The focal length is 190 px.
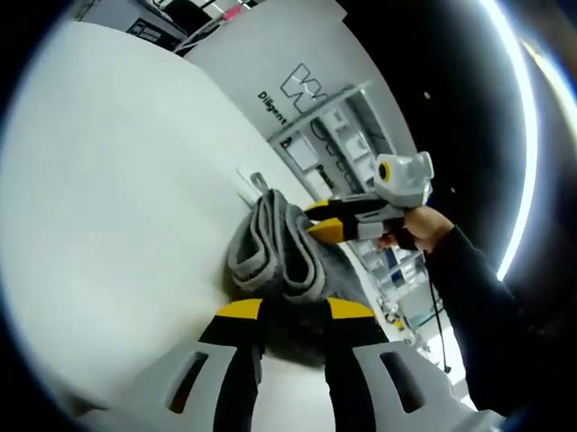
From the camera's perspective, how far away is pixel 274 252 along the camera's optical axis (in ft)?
0.487

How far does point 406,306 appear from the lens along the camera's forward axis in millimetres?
3880

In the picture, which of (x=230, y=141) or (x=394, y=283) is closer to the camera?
(x=230, y=141)

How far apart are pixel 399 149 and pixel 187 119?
3.280 metres

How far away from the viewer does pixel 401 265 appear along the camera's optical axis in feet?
10.406

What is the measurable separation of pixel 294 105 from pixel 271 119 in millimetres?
350

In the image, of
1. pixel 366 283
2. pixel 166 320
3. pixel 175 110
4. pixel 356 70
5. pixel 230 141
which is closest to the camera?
pixel 166 320

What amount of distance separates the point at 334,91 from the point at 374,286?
239.0 cm

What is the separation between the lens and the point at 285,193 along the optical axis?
0.514 m

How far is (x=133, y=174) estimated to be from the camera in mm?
103

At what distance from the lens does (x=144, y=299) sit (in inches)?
2.72

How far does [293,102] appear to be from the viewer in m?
2.200

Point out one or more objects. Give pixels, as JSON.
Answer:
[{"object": "grey towel", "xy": [279, 252]}]

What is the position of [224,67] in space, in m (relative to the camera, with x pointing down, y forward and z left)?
(-1.853, 1.764, 0.842)

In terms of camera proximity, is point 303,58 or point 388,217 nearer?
point 388,217

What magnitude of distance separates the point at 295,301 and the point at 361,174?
2276mm

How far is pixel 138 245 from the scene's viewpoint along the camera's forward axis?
3.30 inches

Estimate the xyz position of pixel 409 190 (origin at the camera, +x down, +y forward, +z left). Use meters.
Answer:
(-0.036, 0.233, -0.167)
